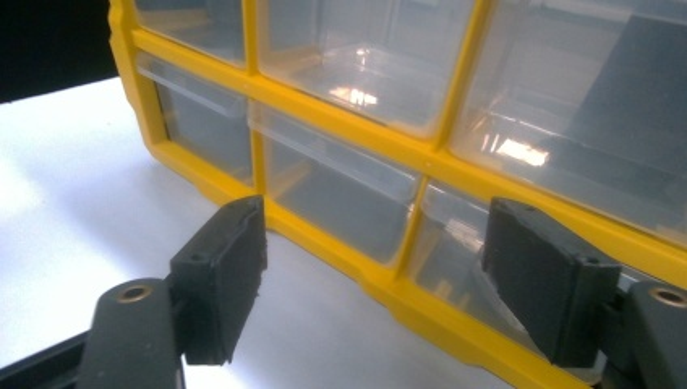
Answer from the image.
I'd like to know which is nearer the camera: the surface at [616, 355] or the bottom-row drawers located at [339, 183]. Format: JSON Answer: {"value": "surface at [616, 355]"}
Now determine: the surface at [114, 256] or the surface at [156, 175], which is farther from the camera? Format: JSON Answer: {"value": "surface at [156, 175]"}
how far is it the bottom-row drawers located at [339, 183] to the surface at [603, 218]
(in mm) A rough figure will do. Format: JSON Answer: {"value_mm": 135}
The surface at [603, 218] — depth? (in mm) A rough figure will do. Format: JSON Answer: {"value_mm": 137}
